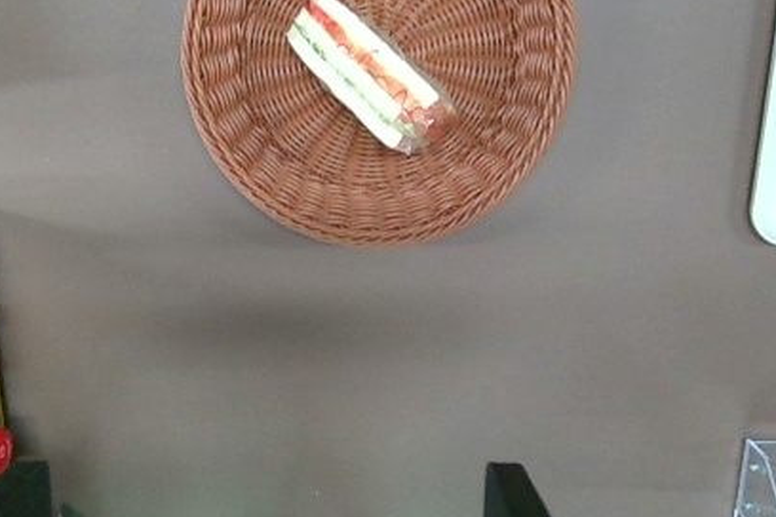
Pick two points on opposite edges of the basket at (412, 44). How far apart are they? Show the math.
Actual span ≈ 29.2 cm
Endpoints: (183, 44), (575, 44)
Span in pixels = 575 - 183 = 392 px
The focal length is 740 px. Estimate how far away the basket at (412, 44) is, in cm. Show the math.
Distance = focal length * actual span / span in pixels = 740 * 29.2 / 392 = 55.1 cm
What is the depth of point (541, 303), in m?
0.654
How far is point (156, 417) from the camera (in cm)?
70.3
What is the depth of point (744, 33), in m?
0.585
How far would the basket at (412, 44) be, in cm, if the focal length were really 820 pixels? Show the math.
Distance = focal length * actual span / span in pixels = 820 * 29.2 / 392 = 61.1 cm
